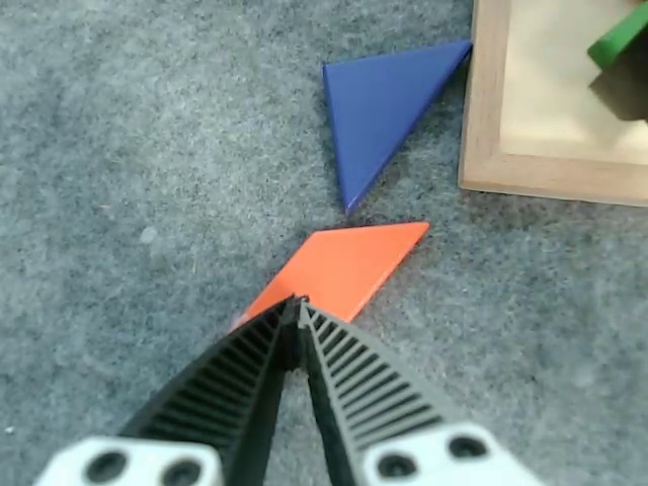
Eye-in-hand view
spatial distance the orange parallelogram near (349, 265) to pixel (462, 422) (centimetres) = 6.1
distant one of pixel (393, 404), the orange parallelogram near (349, 265) = orange parallelogram near (349, 265)
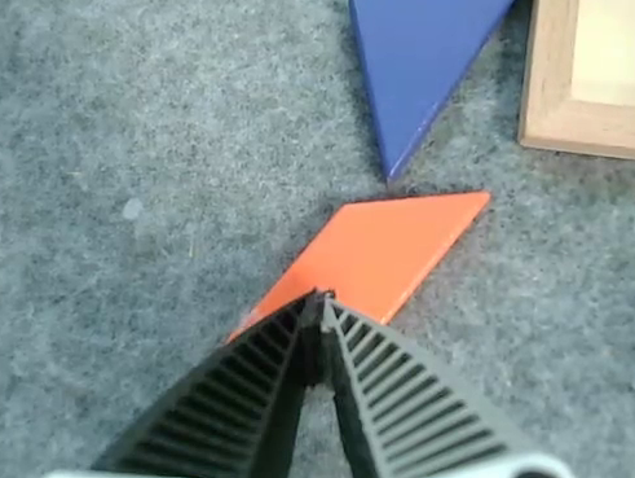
spatial distance the orange parallelogram near (387, 251) to pixel (507, 140) (centimetres) = 4.1
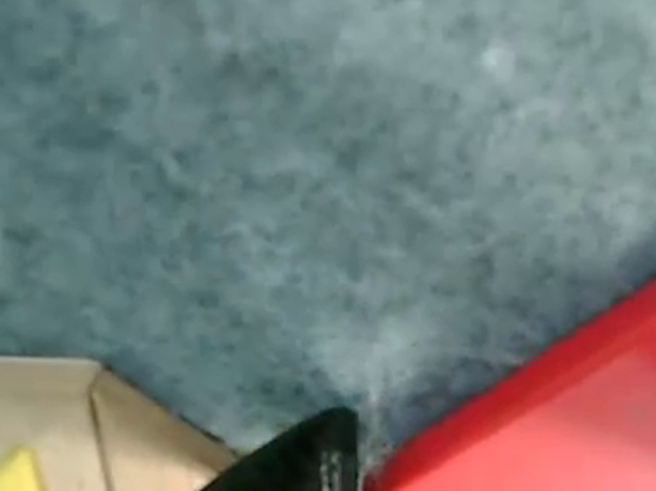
spatial distance the grey carpet near (351, 78) to the red triangle near (610, 402) (centimetres) = 5.6
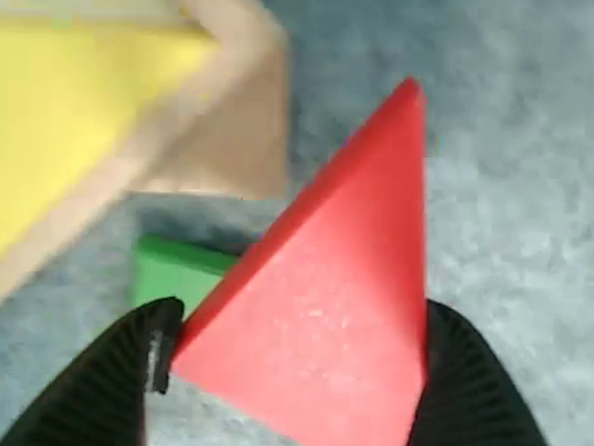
spatial distance pixel (475, 283) to the red triangle near (325, 281) (centimetres) = 6.6
